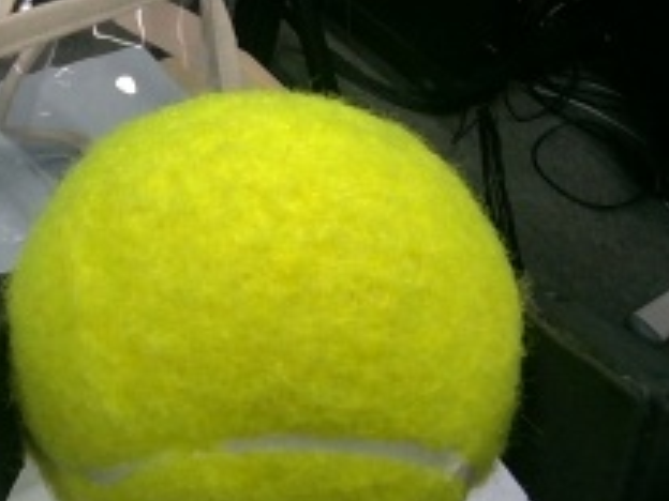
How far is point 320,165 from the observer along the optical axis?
0.072 metres

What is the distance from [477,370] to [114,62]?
18.41 inches

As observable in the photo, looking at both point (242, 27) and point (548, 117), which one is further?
point (548, 117)

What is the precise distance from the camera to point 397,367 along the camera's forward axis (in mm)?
69

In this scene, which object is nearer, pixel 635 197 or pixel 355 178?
pixel 355 178

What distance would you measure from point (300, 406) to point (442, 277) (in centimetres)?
2.0

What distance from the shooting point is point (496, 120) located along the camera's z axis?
1.764 m

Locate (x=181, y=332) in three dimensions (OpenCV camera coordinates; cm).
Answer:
(-1.4, 0.8, 6.5)

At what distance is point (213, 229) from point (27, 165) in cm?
40.6

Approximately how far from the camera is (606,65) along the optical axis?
1989 millimetres

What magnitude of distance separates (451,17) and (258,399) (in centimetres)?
166.5

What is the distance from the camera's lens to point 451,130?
1.702m

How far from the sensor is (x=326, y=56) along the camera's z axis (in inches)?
61.05

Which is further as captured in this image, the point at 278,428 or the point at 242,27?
the point at 242,27

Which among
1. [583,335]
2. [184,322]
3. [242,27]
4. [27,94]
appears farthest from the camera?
[242,27]

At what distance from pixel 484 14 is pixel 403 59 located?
0.220 metres

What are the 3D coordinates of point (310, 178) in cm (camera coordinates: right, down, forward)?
(-0.3, -0.7, 7.1)

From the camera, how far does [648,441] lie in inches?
2.89

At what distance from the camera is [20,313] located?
2.95 inches

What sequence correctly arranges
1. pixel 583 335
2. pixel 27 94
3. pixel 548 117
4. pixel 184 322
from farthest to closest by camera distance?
pixel 548 117 > pixel 27 94 > pixel 583 335 > pixel 184 322

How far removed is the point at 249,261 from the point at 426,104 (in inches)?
66.75

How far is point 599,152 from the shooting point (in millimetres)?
1779

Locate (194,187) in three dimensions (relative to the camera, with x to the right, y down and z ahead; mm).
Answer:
(-14, -6, 69)
